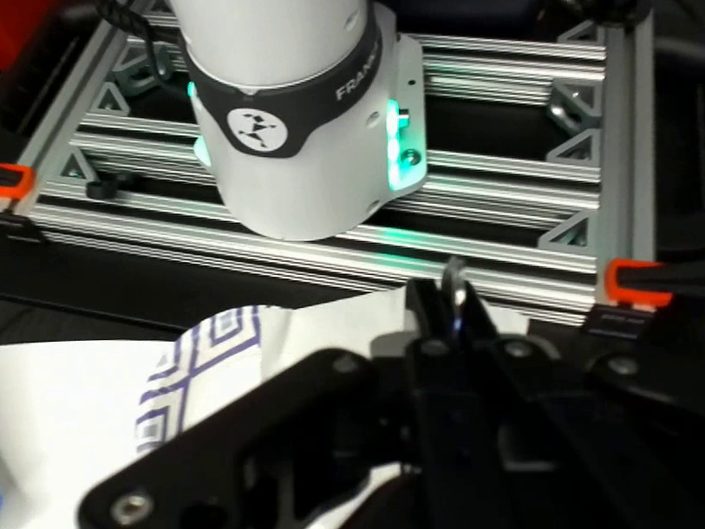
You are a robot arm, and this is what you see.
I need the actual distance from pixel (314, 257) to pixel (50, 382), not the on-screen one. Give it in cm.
Around 21.8 centimeters
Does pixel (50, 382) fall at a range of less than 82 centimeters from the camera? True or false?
True
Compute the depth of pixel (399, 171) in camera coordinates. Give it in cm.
Around 46.5 centimeters
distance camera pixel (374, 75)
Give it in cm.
Around 38.8 centimeters
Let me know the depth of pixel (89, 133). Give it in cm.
Around 53.7 centimeters
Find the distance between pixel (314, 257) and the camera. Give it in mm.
Around 456 millimeters
